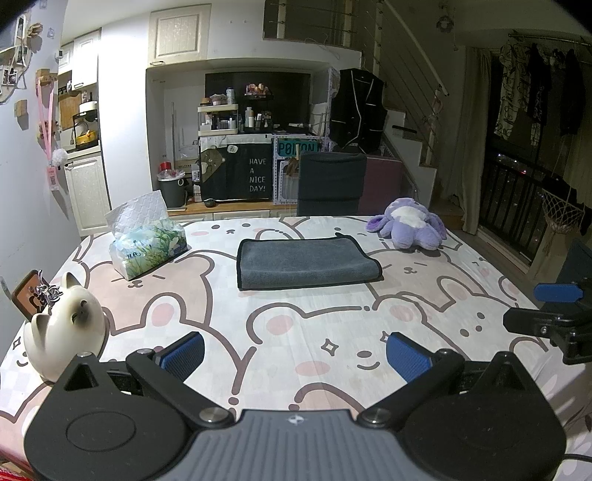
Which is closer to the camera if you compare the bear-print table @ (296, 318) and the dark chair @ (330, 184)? In the comparison between the bear-print table @ (296, 318) and the dark chair @ (330, 184), the closer to the camera is the bear-print table.
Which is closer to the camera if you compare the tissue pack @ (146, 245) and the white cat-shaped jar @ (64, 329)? In the comparison between the tissue pack @ (146, 245) and the white cat-shaped jar @ (64, 329), the closer to the camera is the white cat-shaped jar.
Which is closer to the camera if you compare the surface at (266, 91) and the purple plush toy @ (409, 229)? In the comparison between the surface at (266, 91) and the purple plush toy @ (409, 229), the closer to the camera is the purple plush toy @ (409, 229).
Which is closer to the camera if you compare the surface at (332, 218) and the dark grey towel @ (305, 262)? In the comparison between the surface at (332, 218) and the dark grey towel @ (305, 262), the closer to the camera is the dark grey towel @ (305, 262).
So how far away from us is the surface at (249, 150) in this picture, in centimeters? Looking through the camera, the surface at (249, 150) is about 210 centimeters away.
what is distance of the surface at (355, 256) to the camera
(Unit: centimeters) Along the camera's viewing axis, the surface at (355, 256) is 64 centimeters out.
